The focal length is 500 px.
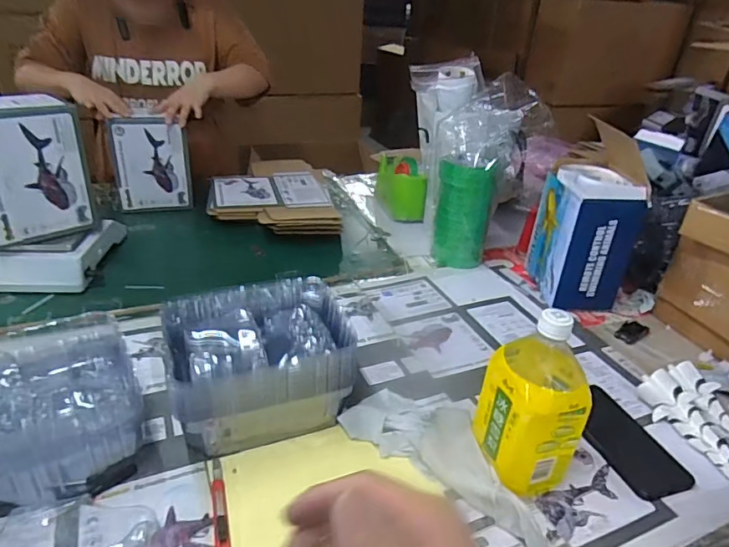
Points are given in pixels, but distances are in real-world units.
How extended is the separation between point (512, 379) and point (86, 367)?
48.0 centimetres

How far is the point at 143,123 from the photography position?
1.016m

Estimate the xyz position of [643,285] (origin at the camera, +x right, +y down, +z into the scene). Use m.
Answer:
(0.518, 0.023, 0.923)

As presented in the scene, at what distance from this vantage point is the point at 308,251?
1.001 m

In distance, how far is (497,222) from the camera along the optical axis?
1204 millimetres

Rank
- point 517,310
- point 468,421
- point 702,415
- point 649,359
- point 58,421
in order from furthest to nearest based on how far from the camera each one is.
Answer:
point 517,310, point 649,359, point 702,415, point 468,421, point 58,421

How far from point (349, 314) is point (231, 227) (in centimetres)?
36.0

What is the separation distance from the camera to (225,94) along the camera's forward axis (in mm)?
1117

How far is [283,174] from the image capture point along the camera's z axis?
1.279 meters

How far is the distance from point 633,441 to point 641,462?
0.105 ft

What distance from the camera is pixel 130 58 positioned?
1.182m

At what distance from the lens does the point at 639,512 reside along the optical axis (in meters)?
0.523

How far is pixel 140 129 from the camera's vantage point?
1018mm

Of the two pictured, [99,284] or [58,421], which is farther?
[99,284]

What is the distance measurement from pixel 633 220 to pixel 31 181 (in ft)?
3.052

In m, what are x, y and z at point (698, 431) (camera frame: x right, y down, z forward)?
(0.410, 0.193, 0.609)

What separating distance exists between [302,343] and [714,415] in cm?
52.7

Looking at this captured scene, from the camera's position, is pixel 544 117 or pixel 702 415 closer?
pixel 702 415

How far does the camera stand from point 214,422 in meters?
0.522

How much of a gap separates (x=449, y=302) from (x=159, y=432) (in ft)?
1.634

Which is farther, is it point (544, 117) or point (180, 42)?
point (180, 42)

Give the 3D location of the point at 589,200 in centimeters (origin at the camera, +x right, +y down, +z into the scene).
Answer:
(34.6, -11.2, 76.3)

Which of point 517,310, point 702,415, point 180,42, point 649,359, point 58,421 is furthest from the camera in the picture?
point 180,42
